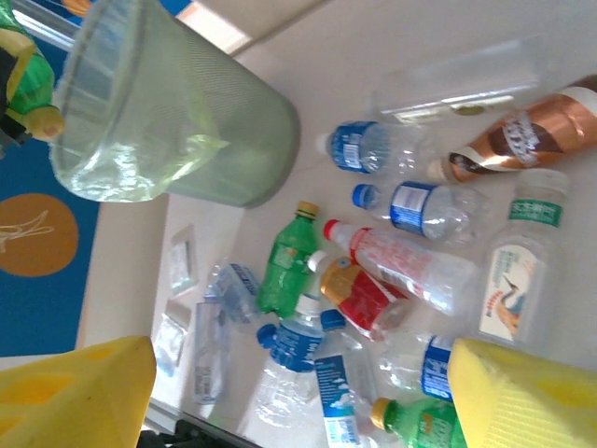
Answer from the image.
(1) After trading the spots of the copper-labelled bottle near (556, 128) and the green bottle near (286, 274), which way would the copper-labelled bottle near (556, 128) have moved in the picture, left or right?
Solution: left
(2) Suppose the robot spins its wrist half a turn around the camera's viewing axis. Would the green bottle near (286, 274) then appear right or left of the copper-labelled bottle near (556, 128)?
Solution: right
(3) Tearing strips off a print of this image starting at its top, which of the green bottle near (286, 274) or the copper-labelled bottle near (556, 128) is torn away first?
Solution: the copper-labelled bottle
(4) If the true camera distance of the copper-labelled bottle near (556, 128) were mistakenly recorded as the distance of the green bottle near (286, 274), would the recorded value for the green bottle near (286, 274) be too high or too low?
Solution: too low
